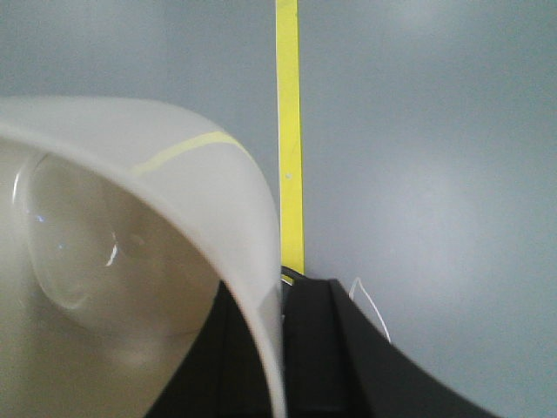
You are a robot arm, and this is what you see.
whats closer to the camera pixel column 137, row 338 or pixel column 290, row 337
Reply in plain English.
Of pixel column 137, row 338 and pixel column 290, row 337, the shallower in depth is pixel column 290, row 337.
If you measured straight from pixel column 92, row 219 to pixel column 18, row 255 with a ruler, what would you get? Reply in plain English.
As the crow flies, pixel column 92, row 219 to pixel column 18, row 255 is 1.3 inches.
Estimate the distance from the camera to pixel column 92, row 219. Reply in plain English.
The distance between the camera and pixel column 92, row 219 comes out to 6.6 inches.
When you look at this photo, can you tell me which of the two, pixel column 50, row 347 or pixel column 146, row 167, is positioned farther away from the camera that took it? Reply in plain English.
Ranking pixel column 50, row 347 and pixel column 146, row 167 by depth, the farther comes out as pixel column 50, row 347.
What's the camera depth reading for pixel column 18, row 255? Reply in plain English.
As far as I can tell, pixel column 18, row 255 is 6.7 inches from the camera.
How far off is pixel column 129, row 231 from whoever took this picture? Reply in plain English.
Measured from the camera, pixel column 129, row 231 is 6.7 inches away.
